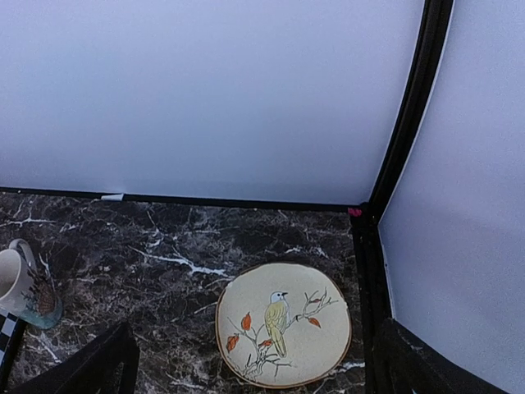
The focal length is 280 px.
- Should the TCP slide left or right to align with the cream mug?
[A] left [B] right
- A
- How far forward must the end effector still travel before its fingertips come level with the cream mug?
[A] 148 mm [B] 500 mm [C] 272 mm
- A
